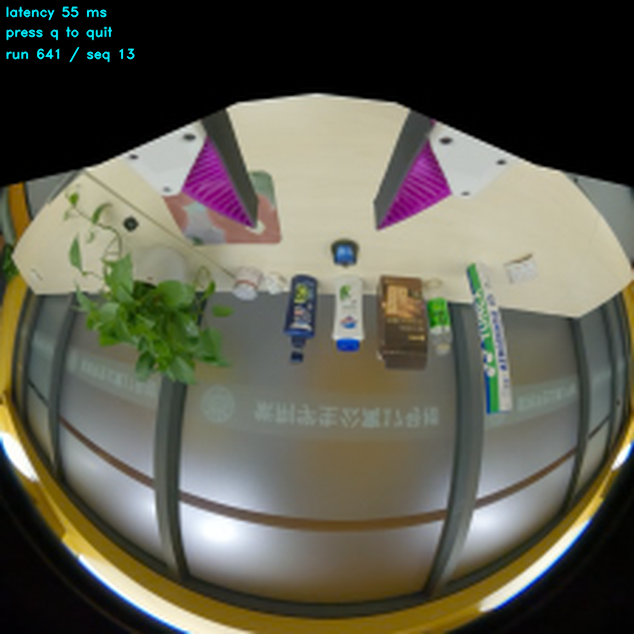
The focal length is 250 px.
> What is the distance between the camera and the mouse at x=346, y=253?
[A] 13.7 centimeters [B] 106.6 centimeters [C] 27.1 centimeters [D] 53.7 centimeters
D
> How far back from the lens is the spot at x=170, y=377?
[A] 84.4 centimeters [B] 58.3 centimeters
B
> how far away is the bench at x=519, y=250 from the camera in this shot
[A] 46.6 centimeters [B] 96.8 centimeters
A
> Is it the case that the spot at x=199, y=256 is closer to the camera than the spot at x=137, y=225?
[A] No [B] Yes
A
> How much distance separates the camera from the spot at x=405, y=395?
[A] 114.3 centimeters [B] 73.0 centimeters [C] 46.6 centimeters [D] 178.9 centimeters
B
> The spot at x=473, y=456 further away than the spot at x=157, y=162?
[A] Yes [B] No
A
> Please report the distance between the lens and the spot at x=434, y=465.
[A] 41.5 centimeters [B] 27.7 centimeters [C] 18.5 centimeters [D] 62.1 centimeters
D
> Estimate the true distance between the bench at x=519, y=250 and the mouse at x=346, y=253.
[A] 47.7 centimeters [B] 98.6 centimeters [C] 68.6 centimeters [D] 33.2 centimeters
A
